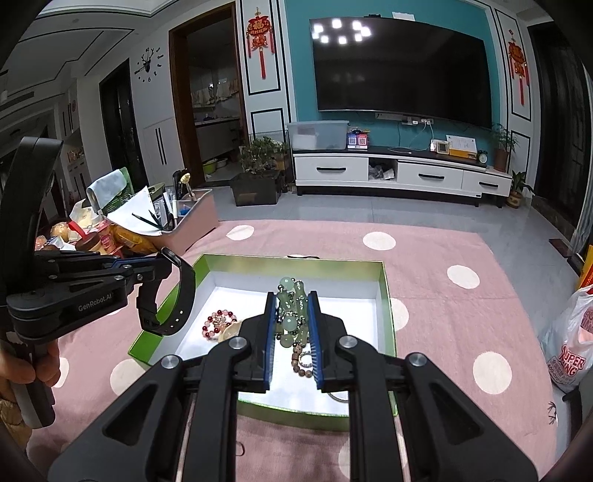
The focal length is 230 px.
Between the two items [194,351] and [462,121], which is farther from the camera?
[462,121]

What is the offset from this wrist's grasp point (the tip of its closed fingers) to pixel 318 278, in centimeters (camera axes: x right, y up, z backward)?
(3.6, -1.7, -19.6)

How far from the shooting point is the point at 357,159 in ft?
5.425

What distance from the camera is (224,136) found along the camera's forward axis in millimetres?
3323

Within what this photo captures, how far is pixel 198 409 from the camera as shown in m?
0.042

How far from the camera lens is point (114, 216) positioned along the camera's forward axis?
1.581 ft

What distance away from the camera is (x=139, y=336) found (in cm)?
20.7

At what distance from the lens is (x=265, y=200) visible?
1863mm

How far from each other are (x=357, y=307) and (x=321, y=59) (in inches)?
80.00

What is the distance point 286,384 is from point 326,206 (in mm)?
1587

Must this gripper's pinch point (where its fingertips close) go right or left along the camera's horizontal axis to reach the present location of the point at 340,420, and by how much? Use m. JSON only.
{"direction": "right", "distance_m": 0.037}

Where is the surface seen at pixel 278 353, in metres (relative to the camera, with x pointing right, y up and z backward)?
(-0.019, -0.143, -0.266)

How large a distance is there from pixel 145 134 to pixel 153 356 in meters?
3.164

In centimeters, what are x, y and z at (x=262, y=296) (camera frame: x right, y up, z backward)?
(-4.9, -8.9, -35.9)

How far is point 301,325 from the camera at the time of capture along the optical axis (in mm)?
116

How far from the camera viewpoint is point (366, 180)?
173.0 centimetres

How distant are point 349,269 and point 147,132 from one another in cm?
316.2

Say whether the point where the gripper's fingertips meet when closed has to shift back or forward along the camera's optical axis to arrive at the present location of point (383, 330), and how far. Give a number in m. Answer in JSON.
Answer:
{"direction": "forward", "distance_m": 0.113}

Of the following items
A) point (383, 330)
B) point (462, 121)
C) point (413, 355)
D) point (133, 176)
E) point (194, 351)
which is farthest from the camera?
point (133, 176)

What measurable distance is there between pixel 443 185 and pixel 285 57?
1.773 m

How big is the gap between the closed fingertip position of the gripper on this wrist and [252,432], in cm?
17.9

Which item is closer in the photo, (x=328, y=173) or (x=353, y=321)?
(x=353, y=321)

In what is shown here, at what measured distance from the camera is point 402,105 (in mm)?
1530

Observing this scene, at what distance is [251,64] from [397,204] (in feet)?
6.023

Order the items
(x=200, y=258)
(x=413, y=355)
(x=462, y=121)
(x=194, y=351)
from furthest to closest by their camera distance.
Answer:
(x=462, y=121) → (x=200, y=258) → (x=194, y=351) → (x=413, y=355)

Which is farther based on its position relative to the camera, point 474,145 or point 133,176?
point 133,176

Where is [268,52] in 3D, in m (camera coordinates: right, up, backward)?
(-0.228, 1.725, -1.553)
